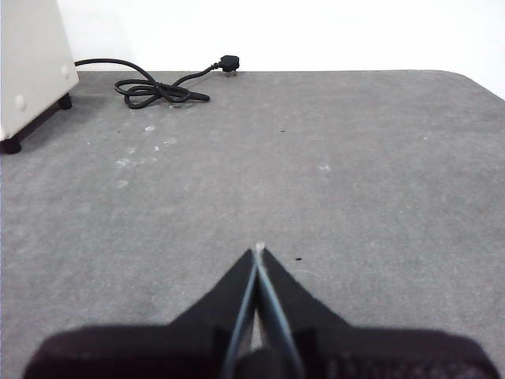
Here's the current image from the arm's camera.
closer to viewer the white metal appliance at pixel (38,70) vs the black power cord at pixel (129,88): the white metal appliance
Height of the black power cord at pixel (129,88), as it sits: 3.1 cm
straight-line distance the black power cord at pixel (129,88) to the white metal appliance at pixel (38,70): 13.1 cm
